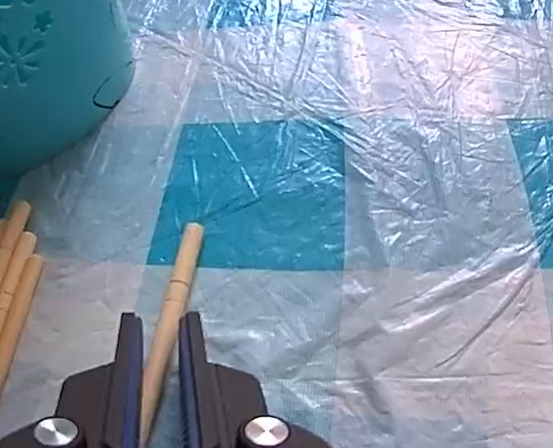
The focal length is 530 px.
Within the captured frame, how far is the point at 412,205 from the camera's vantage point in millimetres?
146

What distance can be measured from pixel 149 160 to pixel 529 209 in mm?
119

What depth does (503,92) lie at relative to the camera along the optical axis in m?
0.167

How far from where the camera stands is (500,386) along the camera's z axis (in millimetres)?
113

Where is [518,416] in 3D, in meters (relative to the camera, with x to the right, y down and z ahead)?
(0.058, 0.044, 0.108)

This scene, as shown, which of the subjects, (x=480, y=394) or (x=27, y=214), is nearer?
(x=480, y=394)

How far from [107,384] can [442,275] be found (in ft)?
0.283

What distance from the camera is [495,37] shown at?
0.183 meters

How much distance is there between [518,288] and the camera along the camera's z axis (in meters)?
0.127

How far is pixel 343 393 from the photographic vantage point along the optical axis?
11.8cm

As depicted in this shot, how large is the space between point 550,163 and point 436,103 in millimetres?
43

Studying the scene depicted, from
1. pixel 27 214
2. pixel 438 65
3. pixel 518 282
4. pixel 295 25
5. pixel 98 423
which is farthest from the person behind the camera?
pixel 295 25

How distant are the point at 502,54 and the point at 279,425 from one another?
0.160 metres

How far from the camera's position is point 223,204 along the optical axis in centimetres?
15.4

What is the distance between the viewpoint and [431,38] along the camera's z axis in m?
0.187

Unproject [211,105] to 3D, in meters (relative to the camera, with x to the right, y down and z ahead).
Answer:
(-0.022, -0.041, 0.179)

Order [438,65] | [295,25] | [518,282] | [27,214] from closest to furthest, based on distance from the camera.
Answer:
[518,282] < [27,214] < [438,65] < [295,25]

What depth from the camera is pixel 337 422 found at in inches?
4.48

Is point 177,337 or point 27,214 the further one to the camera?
point 27,214

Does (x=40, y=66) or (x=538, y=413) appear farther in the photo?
(x=40, y=66)

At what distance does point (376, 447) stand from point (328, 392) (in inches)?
0.69

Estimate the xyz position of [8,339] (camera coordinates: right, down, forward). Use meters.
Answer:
(-0.073, 0.033, 0.130)

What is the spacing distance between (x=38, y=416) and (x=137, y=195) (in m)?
0.074
